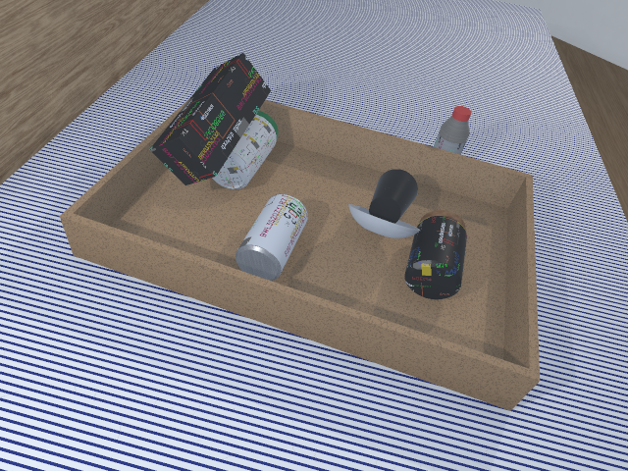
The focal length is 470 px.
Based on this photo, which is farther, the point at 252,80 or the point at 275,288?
the point at 252,80

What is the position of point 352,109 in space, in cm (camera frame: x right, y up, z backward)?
(8.4, 27.4, -101.6)

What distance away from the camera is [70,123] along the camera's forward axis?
0.851 metres

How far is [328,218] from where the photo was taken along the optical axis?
756 mm

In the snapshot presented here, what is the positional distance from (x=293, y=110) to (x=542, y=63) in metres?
0.879

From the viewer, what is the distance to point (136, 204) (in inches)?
28.43

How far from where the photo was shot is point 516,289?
64.6 cm

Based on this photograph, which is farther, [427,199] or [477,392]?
[427,199]

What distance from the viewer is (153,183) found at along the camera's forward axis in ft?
2.495

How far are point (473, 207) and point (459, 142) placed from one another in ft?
0.381

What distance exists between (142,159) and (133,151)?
0.021 metres

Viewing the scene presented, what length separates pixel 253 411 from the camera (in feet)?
1.708

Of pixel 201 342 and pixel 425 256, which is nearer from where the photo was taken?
pixel 201 342

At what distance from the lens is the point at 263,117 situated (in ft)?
2.657

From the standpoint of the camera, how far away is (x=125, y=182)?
68.8 cm

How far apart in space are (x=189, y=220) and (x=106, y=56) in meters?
0.443

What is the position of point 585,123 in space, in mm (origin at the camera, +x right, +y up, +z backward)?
(636, 264, -1106)
